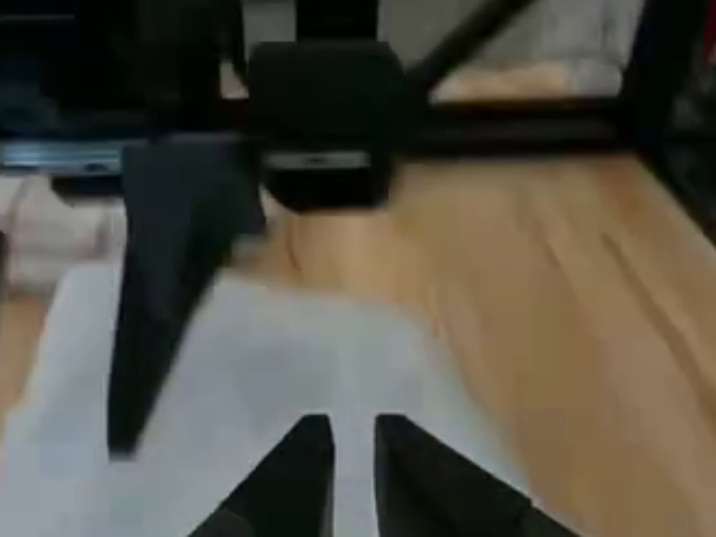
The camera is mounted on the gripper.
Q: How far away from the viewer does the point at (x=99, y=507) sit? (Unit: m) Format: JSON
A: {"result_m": 0.312}
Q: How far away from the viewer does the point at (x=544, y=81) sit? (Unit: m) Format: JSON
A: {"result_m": 0.697}
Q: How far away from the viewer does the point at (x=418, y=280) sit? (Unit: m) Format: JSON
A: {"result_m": 0.459}
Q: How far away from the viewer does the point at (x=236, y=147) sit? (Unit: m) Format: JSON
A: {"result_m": 0.165}
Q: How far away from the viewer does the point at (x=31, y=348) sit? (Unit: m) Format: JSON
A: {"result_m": 0.395}
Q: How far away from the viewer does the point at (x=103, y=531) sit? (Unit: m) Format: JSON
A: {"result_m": 0.301}
